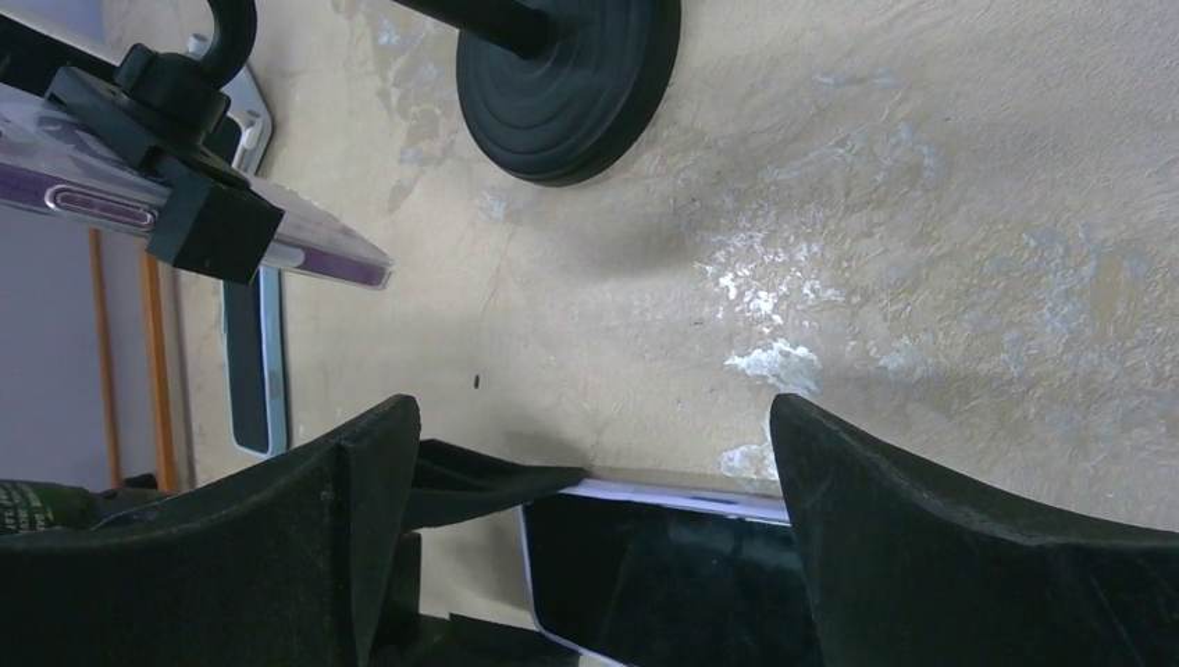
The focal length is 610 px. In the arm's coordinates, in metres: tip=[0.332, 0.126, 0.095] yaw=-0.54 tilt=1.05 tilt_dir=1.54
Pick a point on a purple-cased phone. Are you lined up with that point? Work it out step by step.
Purple-cased phone: pixel (67, 179)
Spot straight below the gripper: (748, 380)
Gap right in the picture ≈ -0.077 m
Gap up in the picture ≈ 0.051 m
Picture right, in the arm's axes = (cos(yaw), sin(yaw)) = (cos(-0.54), sin(-0.54)) = (0.858, -0.514)
Picture up, in the arm's axes = (-sin(yaw), cos(yaw)) = (0.514, 0.858)
Move = gap right × picture right + gap up × picture up = -0.077 × (0.858, -0.514) + 0.051 × (0.514, 0.858) = (-0.040, 0.083) m
Goal = tip + move = (0.332, 0.126) + (-0.040, 0.083) = (0.292, 0.209) m
Length of the move = √((-0.040)² + 0.083²) = 0.092 m
Lined up (within 0.02 m)? 0.092 ≥ 0.02, so no
